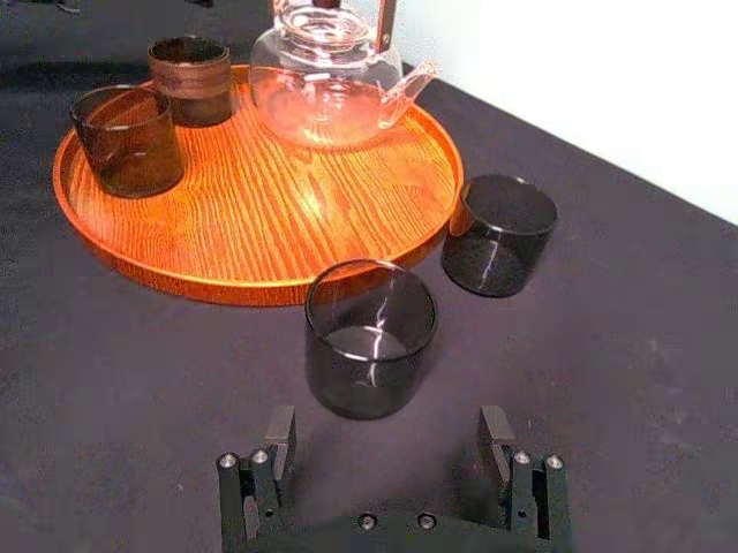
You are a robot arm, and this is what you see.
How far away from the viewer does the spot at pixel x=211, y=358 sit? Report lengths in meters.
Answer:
0.258 m
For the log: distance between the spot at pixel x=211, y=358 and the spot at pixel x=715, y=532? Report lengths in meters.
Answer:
0.273 m
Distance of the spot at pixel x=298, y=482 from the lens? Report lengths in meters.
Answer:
0.217 m
